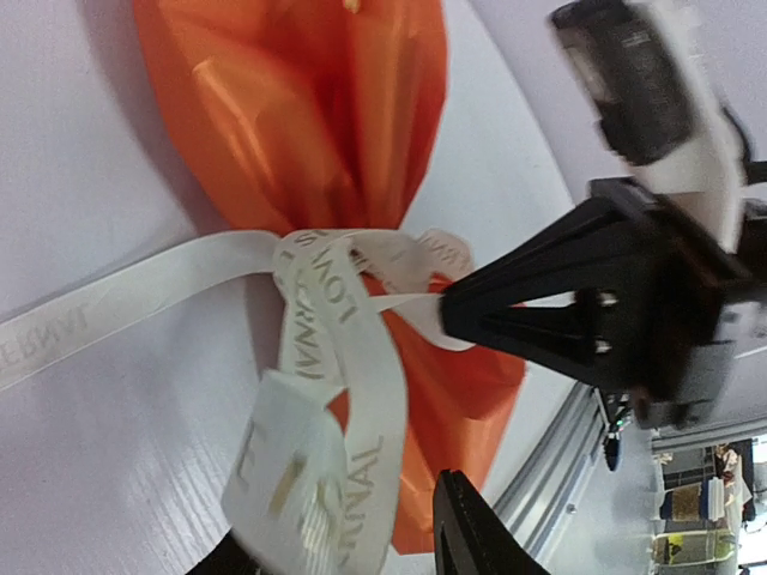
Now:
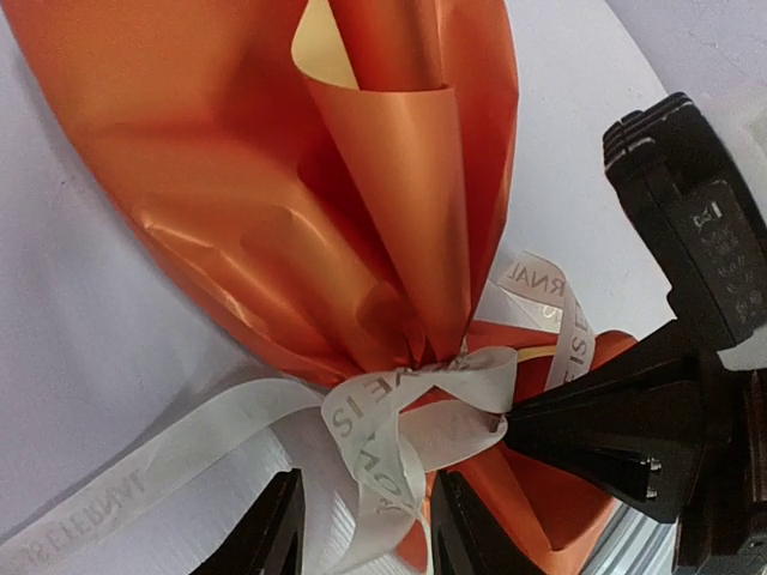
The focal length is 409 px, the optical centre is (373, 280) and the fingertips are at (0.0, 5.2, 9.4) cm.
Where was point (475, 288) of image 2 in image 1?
[404, 202]
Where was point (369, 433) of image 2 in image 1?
[326, 246]
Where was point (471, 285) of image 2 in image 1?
[402, 199]
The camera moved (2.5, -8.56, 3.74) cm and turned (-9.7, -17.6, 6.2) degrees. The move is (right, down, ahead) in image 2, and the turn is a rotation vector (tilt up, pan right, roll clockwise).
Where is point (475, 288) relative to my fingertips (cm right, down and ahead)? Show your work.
Same point in image 1: (404, 202)
Lens distortion: small
Corrected for the turn = (404, 202) rotated by (9.7, 17.6, -6.2) degrees = (529, 107)
Shift in y = 107 - 288 = -181 px
Pixels from centre = 107 - 280 = -173 px
Depth = (focal length * move down - pixels from centre * move ahead) / shift = (409 * (-8.56) - (-173) * 3.74) / (-181) = (-3501.04 - (-647.02)) / (-181) = -2854.02 / (-181) = 15.8 cm
Right of the camera = (x - centre x) * depth / focal length = (475 - 373) * 15.8 / 409 = 3.9 cm
Down from the camera = (y - centre y) * depth / focal length = (288 - 280) * 15.8 / 409 = 0.3 cm
From the fingertips = (right, down, depth) - fingertips = (3.9, 0.3, 15.8) - (0.0, 5.2, 9.4) = (3.9, -4.9, 6.4) cm
Between the fingers? no
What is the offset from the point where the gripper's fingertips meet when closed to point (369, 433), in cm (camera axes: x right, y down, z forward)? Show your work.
Same point in image 1: (326, 246)
Lens distortion: small
Corrected for the turn = (326, 246) rotated by (9.7, 17.6, -6.2) degrees = (446, 172)
Shift in y = 172 - 433 = -261 px
Pixels from centre = 172 - 280 = -108 px
Depth = (focal length * move down - pixels from centre * move ahead) / shift = (409 * (-8.56) - (-108) * 3.74) / (-261) = (-3501.04 - (-403.92)) / (-261) = -3097.12 / (-261) = 11.9 cm
Right of the camera ~ -0.1 cm
Down from the camera ~ 4.7 cm
From the fingertips = (right, down, depth) - fingertips = (-0.1, 4.7, 11.9) - (0.0, 5.2, 9.4) = (-0.1, -0.5, 2.5) cm
Between the fingers? no
